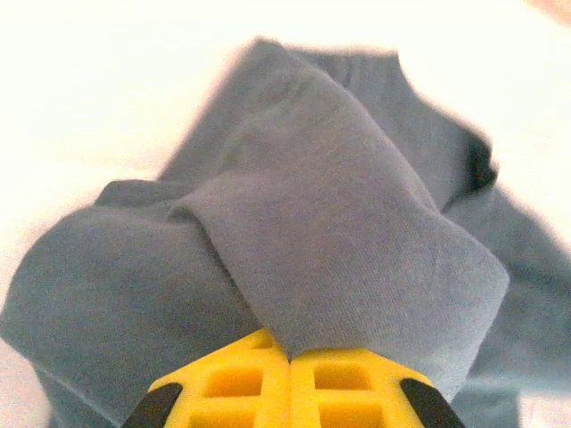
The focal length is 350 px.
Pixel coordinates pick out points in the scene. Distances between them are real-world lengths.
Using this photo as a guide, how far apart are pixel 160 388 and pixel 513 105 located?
45.1 cm

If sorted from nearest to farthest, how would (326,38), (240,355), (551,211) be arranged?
(240,355), (326,38), (551,211)

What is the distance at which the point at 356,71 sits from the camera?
0.269 m

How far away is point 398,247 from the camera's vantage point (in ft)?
0.302

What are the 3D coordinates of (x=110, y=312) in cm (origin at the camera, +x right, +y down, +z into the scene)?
(-6.9, 3.9, 13.7)

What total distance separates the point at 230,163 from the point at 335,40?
14.0cm

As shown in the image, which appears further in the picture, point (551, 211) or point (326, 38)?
point (551, 211)

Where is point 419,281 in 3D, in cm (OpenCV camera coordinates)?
(3.4, 1.7, 8.9)

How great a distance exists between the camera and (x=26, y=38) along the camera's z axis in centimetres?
16.4

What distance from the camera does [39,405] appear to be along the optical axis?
0.524ft

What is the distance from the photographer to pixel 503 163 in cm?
37.0

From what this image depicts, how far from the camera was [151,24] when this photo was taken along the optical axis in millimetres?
193

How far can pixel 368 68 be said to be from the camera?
0.275 metres

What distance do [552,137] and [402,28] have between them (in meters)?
0.274

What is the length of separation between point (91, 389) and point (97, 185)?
0.317 ft

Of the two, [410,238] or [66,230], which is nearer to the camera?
[410,238]

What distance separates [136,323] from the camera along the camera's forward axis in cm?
13.3
